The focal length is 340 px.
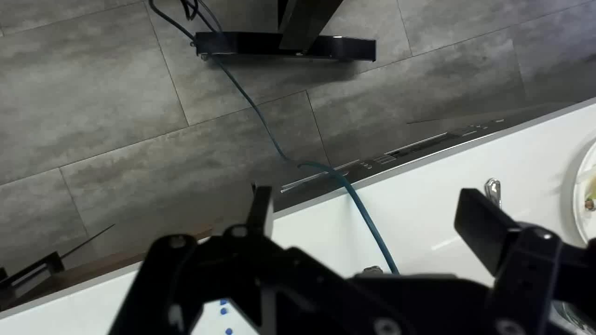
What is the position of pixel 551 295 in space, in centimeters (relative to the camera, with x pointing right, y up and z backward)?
(6.1, -3.1, -8.3)

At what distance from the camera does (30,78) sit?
116.2cm

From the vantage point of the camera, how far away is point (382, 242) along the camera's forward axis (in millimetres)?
431

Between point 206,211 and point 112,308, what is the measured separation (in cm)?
86.4

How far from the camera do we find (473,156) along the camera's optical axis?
49.6 centimetres

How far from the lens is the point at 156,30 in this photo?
1.21 meters

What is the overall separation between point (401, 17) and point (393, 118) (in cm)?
40.2

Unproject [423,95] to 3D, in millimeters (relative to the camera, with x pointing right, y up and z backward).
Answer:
(499, 299, -1391)

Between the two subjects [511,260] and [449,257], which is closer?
[511,260]

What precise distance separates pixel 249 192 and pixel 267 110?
0.32 metres

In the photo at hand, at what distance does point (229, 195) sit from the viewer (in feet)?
4.26

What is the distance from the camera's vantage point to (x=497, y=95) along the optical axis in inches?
56.71

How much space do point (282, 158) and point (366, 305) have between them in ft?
4.10

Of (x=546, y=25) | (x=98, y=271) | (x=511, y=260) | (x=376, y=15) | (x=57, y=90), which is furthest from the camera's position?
(x=546, y=25)

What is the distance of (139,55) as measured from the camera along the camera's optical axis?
120.7 centimetres

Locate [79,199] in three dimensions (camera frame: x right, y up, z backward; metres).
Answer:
(-0.787, -0.109, -1.221)

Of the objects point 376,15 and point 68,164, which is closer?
point 68,164

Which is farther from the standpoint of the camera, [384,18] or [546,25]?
[546,25]

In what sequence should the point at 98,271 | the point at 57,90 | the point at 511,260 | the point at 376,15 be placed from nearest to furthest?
the point at 511,260, the point at 98,271, the point at 57,90, the point at 376,15

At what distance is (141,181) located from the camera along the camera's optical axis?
124.7 cm

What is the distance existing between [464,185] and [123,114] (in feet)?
3.77

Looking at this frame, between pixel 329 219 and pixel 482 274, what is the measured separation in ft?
0.82

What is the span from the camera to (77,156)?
47.55 inches
